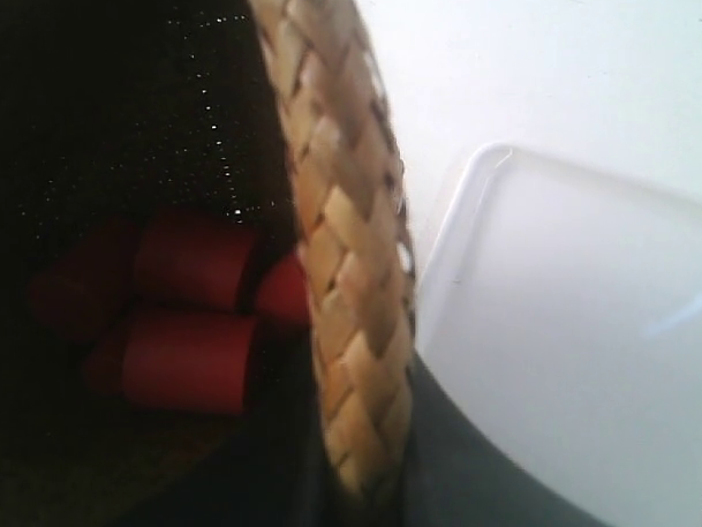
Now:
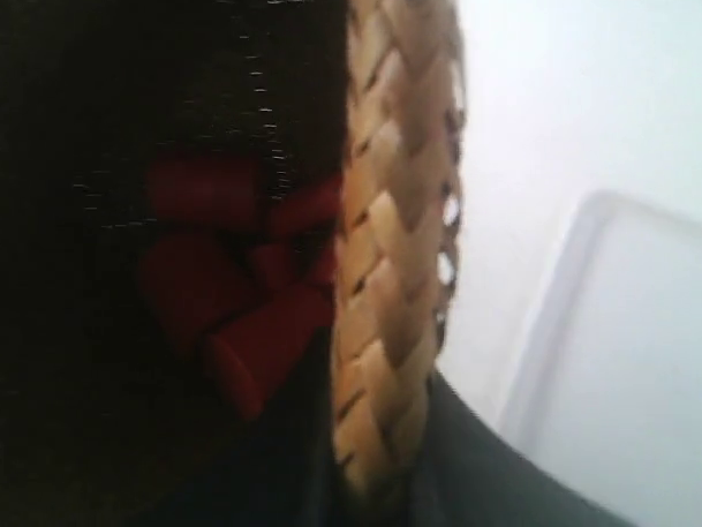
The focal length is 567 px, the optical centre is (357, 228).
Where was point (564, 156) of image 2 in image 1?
[446, 77]
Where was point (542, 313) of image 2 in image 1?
[433, 255]
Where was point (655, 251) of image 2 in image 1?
[550, 172]
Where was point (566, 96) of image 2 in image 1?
[445, 10]
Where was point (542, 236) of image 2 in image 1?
[428, 170]
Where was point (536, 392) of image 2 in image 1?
[431, 345]
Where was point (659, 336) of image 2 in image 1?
[560, 264]
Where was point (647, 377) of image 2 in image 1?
[549, 312]
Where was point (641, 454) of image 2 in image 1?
[549, 398]
